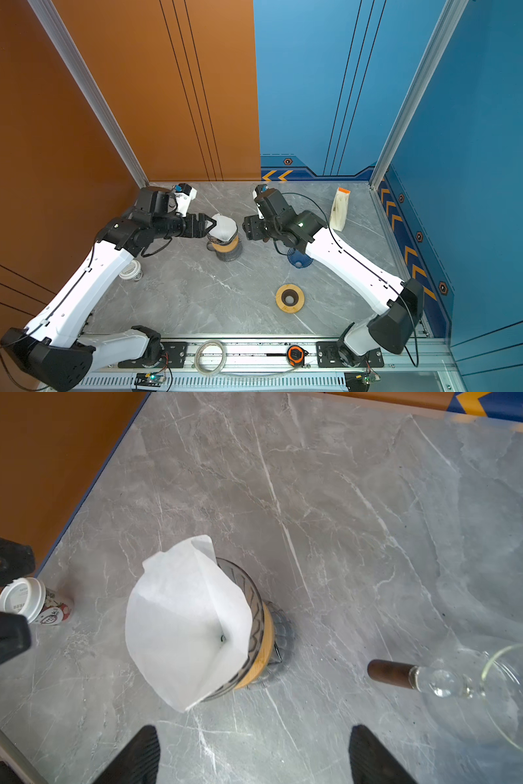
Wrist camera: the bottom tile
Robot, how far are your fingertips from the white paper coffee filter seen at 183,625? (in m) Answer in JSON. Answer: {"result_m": 0.156}
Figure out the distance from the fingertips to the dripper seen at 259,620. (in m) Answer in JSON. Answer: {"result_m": 0.108}
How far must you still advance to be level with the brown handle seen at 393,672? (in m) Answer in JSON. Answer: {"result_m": 0.130}
